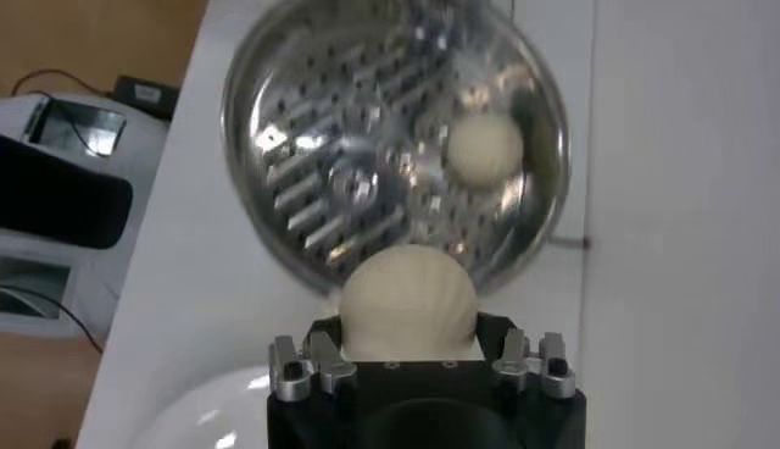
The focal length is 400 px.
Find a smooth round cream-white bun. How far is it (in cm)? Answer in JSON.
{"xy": [485, 139], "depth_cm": 36.6}
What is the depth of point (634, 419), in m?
0.449
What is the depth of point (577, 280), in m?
0.567
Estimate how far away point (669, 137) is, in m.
0.474
